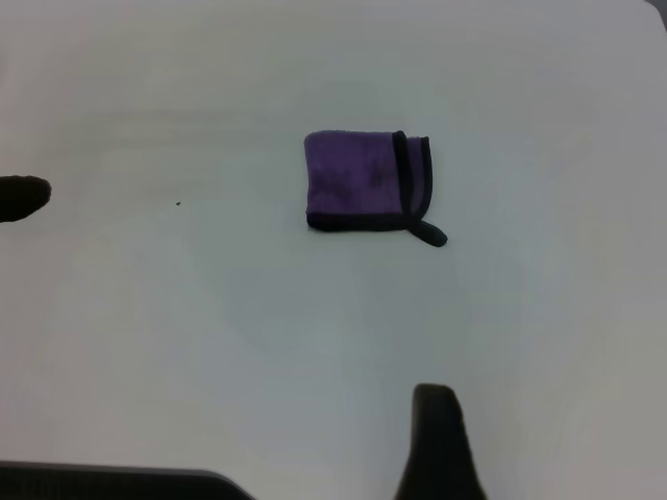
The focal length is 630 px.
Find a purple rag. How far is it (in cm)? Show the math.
Location: (365, 180)
Opposite edges: (308, 187), (432, 189)
Apparent size = sqrt((432 - 308)^2 + (189 - 187)^2) = 124 px
True size: about 11.6 cm
Depth = focal length * true size / apparent size = 630 * 11.6 / 124 = 58.9 cm
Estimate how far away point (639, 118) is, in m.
0.648
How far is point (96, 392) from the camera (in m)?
0.496
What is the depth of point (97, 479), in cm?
46.0
